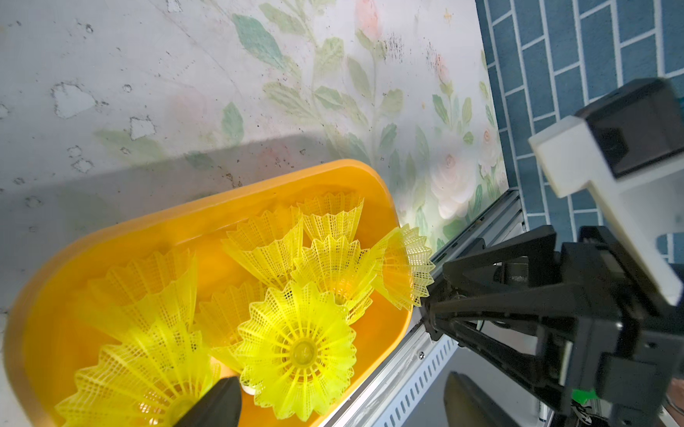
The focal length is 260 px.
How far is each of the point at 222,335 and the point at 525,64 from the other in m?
0.652

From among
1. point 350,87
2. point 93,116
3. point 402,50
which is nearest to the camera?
point 93,116

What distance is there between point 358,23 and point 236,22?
152 mm

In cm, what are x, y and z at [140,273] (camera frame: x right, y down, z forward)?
(-11.2, 3.1, 14.3)

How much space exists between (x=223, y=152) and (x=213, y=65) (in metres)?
0.066

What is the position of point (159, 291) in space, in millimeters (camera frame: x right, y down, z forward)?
(-107, 43, 149)

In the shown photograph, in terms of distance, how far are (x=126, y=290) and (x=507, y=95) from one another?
671 mm

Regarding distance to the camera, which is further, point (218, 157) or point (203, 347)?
point (218, 157)

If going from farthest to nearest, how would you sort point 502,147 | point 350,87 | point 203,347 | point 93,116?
point 502,147 → point 350,87 → point 93,116 → point 203,347

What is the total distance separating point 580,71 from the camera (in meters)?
0.470

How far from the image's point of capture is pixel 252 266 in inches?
7.49

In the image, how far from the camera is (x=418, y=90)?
15.29 inches

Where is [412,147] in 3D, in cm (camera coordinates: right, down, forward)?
(9.9, -8.5, 37.2)

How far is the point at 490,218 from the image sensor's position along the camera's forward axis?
1.638 ft

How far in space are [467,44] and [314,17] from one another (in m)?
0.340

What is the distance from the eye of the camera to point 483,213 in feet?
1.647

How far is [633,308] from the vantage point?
0.124m

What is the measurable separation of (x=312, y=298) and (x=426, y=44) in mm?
402

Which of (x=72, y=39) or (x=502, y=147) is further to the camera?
(x=502, y=147)

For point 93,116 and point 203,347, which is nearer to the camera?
point 203,347

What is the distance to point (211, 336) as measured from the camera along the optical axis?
0.586 ft

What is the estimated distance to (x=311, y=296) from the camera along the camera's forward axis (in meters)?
0.178

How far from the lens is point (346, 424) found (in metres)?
0.273
